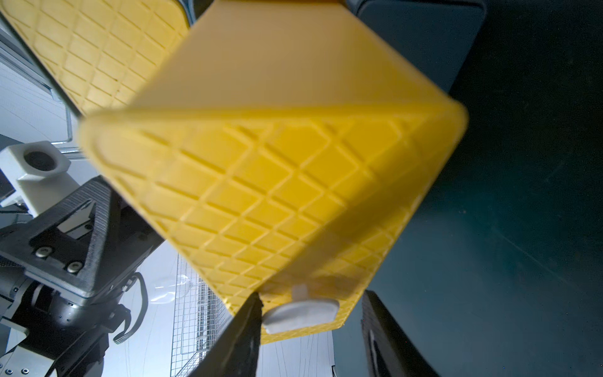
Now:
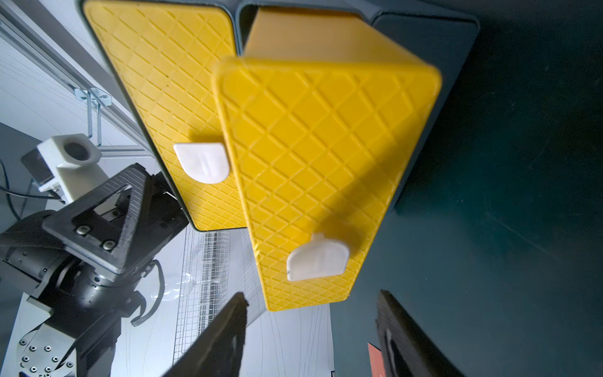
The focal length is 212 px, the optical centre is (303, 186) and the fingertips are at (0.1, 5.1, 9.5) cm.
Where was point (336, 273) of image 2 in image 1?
[324, 322]
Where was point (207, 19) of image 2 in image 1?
[153, 8]
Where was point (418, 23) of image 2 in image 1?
[413, 10]
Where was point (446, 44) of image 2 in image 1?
[446, 34]
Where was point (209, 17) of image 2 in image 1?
[156, 6]
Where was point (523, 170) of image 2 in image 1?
[538, 183]
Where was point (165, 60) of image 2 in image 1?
[110, 60]
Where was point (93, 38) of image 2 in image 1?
[14, 35]
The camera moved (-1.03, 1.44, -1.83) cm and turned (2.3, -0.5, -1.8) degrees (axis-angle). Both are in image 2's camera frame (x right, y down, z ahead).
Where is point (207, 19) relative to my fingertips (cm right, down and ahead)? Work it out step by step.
Match in image 1: (153, 8)
Lens distortion: small
With the camera's turn undone = (153, 8) rotated by (-2.3, 0.5, 1.8) degrees = (166, 19)
Shift in x = 166 - 207 = -41 px
Pixels from centre = 166 - 303 = -137 px
Depth = (focal length * move right - pixels from centre * move ahead) / shift = (212 * (-1.03) - (-137) * (-1.83)) / (-41) = (-218.36 - 250.71) / (-41) = -469.07 / (-41) = 11.4 cm
Right of the camera: about -5.2 cm
Down from the camera: about -8.4 cm
Offset = (right, down, depth) - fingertips = (-5.2, -8.4, 11.4) - (0.1, 5.1, 9.5) = (-5.3, -13.5, 1.9) cm
Between the fingers? no
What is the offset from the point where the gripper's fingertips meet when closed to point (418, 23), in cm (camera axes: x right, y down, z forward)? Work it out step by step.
Match in image 1: (413, 10)
Lens distortion: small
With the camera's turn undone = (413, 10) rotated by (-2.3, 0.5, 1.8) degrees = (417, 27)
Shift in y = 27 - 23 = 4 px, too small to triangulate
Estimated depth: about 11.9 cm
Right of the camera: about 6.5 cm
Down from the camera: about -8.6 cm
Offset = (right, down, depth) - fingertips = (6.5, -8.6, 11.9) - (0.1, 5.1, 9.5) = (6.4, -13.7, 2.4) cm
Between the fingers? no
